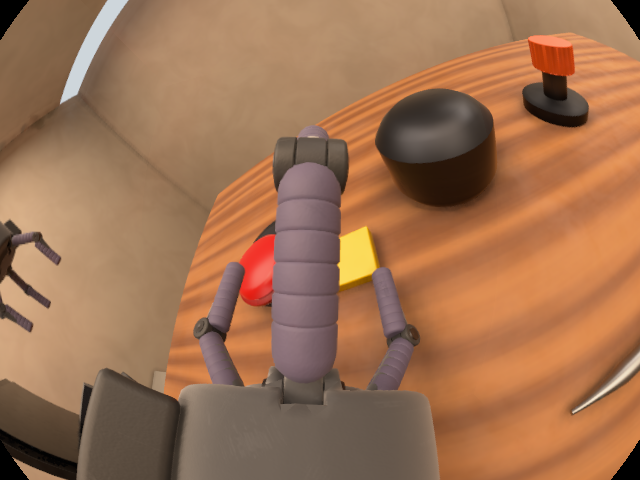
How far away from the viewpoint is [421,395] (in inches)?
1.77

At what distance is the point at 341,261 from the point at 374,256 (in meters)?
0.030

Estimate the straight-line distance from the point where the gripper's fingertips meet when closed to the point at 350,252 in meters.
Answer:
0.070

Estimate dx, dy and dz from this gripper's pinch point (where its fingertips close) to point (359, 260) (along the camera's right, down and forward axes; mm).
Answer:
(38, 18, 51)

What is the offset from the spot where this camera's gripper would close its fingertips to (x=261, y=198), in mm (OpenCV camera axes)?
(-97, -72, 256)

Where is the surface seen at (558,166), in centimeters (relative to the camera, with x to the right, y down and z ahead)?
(21.8, -6.7, 11.6)

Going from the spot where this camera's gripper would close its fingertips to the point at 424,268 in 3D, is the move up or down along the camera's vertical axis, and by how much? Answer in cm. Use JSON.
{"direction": "down", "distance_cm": 2.3}

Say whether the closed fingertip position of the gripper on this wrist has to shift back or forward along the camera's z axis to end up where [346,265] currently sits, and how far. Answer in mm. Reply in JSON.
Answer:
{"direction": "forward", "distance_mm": 56}

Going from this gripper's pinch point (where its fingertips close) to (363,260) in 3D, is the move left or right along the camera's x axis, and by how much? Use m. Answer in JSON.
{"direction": "right", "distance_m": 0.041}

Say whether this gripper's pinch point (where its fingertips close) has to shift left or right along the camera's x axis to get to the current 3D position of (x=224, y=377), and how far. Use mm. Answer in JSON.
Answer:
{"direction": "left", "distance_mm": 35}

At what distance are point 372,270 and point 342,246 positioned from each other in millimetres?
41

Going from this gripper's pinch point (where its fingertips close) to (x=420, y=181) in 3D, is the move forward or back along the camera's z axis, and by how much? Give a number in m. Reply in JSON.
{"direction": "forward", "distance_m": 0.027}

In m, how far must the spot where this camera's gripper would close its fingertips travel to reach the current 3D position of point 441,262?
0.101

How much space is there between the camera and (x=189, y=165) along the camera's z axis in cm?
221.0

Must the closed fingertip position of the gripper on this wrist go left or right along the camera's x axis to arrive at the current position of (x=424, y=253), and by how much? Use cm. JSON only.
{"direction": "right", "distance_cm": 8.8}

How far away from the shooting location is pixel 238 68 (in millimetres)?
1517

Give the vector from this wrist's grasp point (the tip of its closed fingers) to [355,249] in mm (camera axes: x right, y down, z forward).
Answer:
(36, 10, 60)

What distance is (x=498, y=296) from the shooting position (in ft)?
0.375

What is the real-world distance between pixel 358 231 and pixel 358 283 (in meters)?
0.048

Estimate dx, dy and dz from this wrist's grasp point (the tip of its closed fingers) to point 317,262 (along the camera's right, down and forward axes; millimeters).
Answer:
(6, 6, -92)
